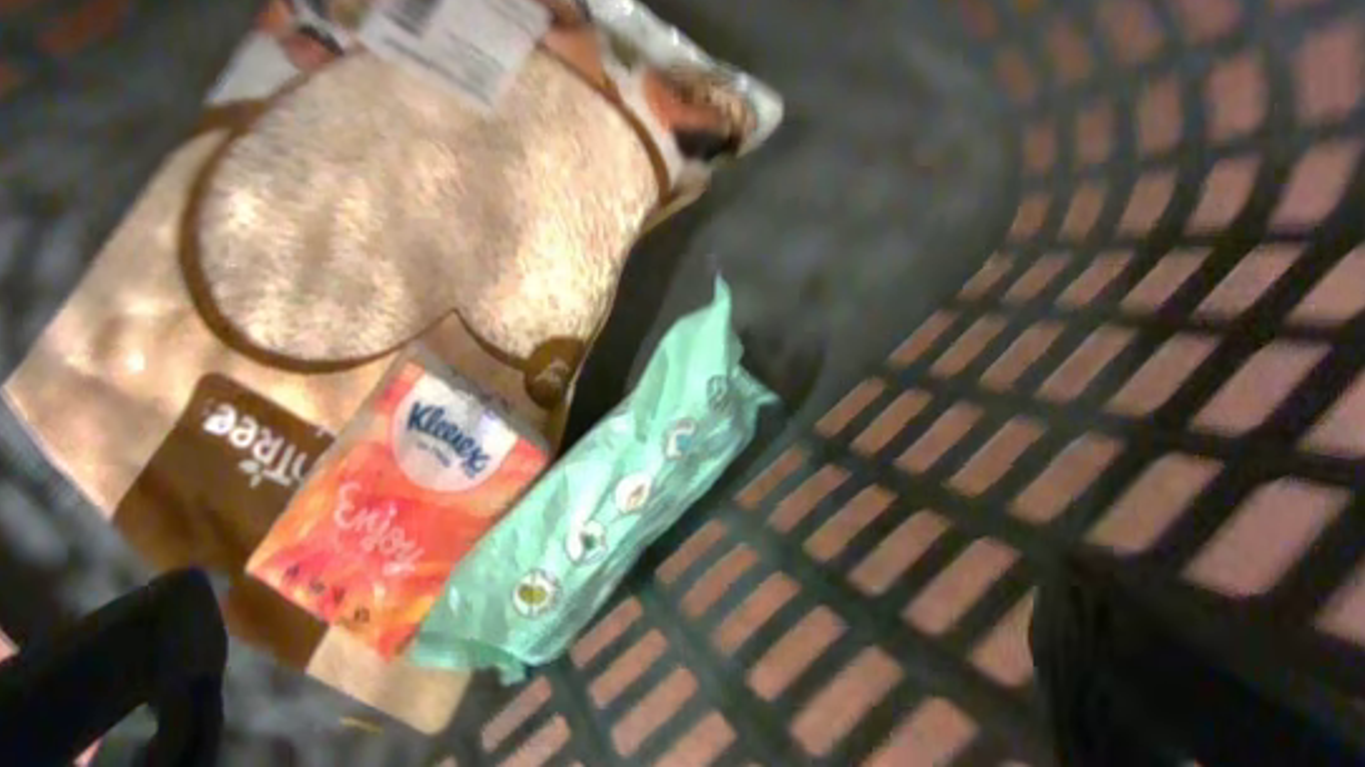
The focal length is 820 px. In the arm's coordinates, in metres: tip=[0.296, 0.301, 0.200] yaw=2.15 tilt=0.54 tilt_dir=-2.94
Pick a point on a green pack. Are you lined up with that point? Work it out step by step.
Green pack: at (619, 494)
Going straight down, the gripper lands at: (524, 456)
Error right in the image ~ 0.024 m
Error up in the image ~ -0.010 m
Image right, in the arm's axes = (cos(yaw), sin(yaw)) = (cos(2.15), sin(2.15)) = (-0.547, 0.837)
Image up, in the arm's axes = (-sin(yaw), cos(yaw)) = (-0.837, -0.547)
Move = error right * image right + error up * image up = 0.024 * (-0.547, 0.837) + (-0.010) * (-0.837, -0.547) = (-0.005, 0.026) m
Goal = tip + move = (0.296, 0.301) + (-0.005, 0.026) = (0.291, 0.327) m
Length of the move = sqrt((-0.005)**2 + 0.026**2) = 0.026 m
Lined up (within 0.02 m)? 0.026 >= 0.02, so no
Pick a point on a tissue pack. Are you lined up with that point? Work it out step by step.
Tissue pack: at (393, 501)
Going straight down, the gripper lands at: (524, 456)
Error right in the image ~ -0.035 m
Error up in the image ~ -0.012 m
Image right, in the arm's axes = (cos(yaw), sin(yaw)) = (cos(2.15), sin(2.15)) = (-0.547, 0.837)
Image up, in the arm's axes = (-sin(yaw), cos(yaw)) = (-0.837, -0.547)
Move = error right * image right + error up * image up = -0.035 * (-0.547, 0.837) + (-0.012) * (-0.837, -0.547) = (0.029, -0.023) m
Goal = tip + move = (0.296, 0.301) + (0.029, -0.023) = (0.325, 0.278) m
Length of the move = sqrt(0.029**2 + (-0.023)**2) = 0.037 m
Lined up (within 0.02 m)? 0.037 >= 0.02, so no
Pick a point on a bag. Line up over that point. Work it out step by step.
Bag: at (408, 240)
Going straight down, the gripper lands at: (524, 456)
Error right in the image ~ -0.035 m
Error up in the image ~ 0.062 m
Image right, in the arm's axes = (cos(yaw), sin(yaw)) = (cos(2.15), sin(2.15)) = (-0.547, 0.837)
Image up, in the arm's axes = (-sin(yaw), cos(yaw)) = (-0.837, -0.547)
Move = error right * image right + error up * image up = -0.035 * (-0.547, 0.837) + 0.062 * (-0.837, -0.547) = (-0.033, -0.063) m
Goal = tip + move = (0.296, 0.301) + (-0.033, -0.063) = (0.263, 0.238) m
Length of the move = sqrt((-0.033)**2 + (-0.063)**2) = 0.071 m
Lined up to begin with (within 0.02 m)? 0.071 >= 0.02, so no
